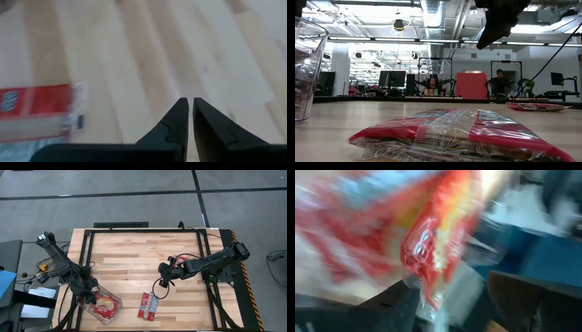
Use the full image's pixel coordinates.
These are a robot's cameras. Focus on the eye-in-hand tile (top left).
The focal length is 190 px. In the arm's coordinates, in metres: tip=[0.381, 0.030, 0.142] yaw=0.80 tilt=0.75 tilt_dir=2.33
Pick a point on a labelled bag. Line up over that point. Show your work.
Labelled bag: at (34, 116)
Going straight down, the gripper lands at: (174, 132)
Gap right in the image ~ -0.171 m
Gap up in the image ~ 0.012 m
Image right, in the arm's axes = (cos(yaw), sin(yaw)) = (cos(0.80), sin(0.80)) = (0.697, 0.717)
Image up, in the arm's axes = (-sin(yaw), cos(yaw)) = (-0.717, 0.697)
Move = gap right * image right + gap up * image up = -0.171 * (0.697, 0.717) + 0.012 * (-0.717, 0.697) = (-0.128, -0.114) m
Target = tip + move = (0.381, 0.030) + (-0.128, -0.114) = (0.253, -0.084) m
Length of the move = sqrt((-0.128)**2 + (-0.114)**2) = 0.171 m
Lined up already (within 0.02 m)? 0.171 >= 0.02, so no
